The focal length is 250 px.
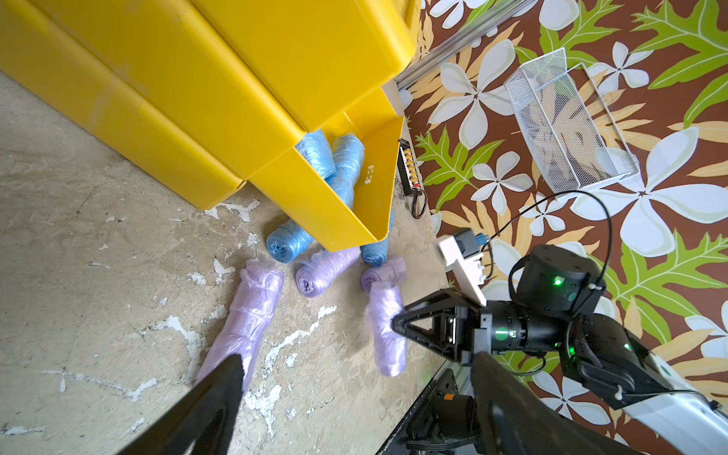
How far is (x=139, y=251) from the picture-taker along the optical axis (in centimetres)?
19.9

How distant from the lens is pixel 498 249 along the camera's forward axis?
2.236ft

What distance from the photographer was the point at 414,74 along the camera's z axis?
798mm

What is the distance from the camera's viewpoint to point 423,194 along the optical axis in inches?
26.13

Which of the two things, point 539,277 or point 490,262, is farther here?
point 490,262

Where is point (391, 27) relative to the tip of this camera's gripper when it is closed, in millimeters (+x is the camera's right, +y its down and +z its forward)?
(12, -128, 12)

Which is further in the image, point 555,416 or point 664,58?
point 664,58

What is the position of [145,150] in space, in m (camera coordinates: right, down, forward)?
(-0.159, -0.051, 0.188)

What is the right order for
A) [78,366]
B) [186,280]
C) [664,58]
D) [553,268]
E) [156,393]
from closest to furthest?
[78,366], [156,393], [186,280], [553,268], [664,58]

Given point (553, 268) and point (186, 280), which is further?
point (553, 268)

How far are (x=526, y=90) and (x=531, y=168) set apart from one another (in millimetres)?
191

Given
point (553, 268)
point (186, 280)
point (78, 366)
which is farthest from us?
point (553, 268)

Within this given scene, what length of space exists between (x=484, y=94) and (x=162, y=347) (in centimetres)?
82.0

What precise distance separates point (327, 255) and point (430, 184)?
1.852ft

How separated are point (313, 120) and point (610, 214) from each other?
694 millimetres

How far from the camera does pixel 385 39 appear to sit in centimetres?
10.9

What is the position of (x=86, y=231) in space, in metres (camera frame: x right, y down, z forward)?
(-0.193, 0.005, 0.179)

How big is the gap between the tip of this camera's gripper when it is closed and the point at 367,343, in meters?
0.302

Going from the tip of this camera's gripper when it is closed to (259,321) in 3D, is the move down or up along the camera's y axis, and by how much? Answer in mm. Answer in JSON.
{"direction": "down", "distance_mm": 31}

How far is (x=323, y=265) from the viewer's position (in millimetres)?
301

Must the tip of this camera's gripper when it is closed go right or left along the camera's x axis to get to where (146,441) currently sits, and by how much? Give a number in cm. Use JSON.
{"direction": "left", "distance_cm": 5.0}

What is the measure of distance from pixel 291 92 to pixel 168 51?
65mm

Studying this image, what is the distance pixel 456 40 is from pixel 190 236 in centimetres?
81.2

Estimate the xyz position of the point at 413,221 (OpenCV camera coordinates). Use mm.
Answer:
(123, -5, 609)

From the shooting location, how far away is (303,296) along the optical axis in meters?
0.307

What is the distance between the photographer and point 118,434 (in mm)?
167

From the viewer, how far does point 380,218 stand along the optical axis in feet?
0.760
